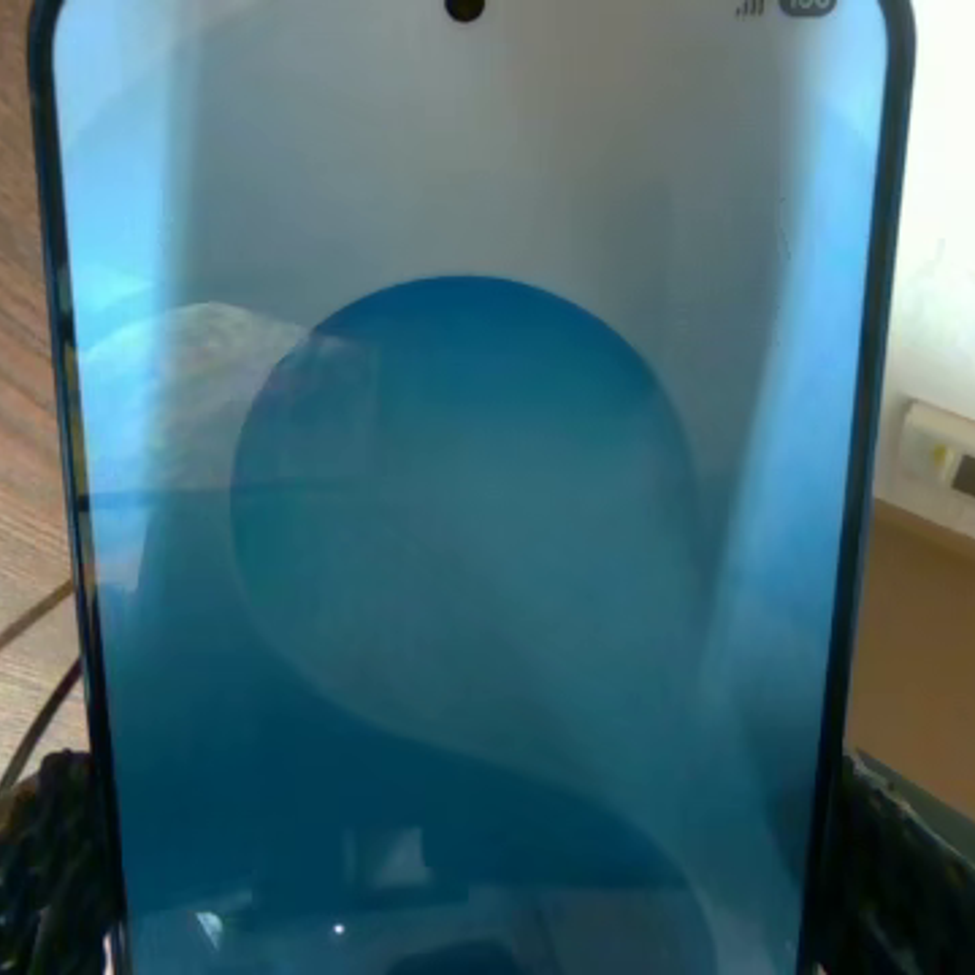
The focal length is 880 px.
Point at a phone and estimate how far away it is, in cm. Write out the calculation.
Location: (472, 239)
Edges: (69, 487), (868, 487)
Size in the image = 868 - 69 = 799 px
Physical size ≈ 7.3 cm
Distance = focal length × physical size / size in the image = 880 × 7.3 / 799 = 8.0 cm
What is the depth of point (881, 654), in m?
0.876
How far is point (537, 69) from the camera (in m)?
0.072
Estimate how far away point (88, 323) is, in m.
0.073
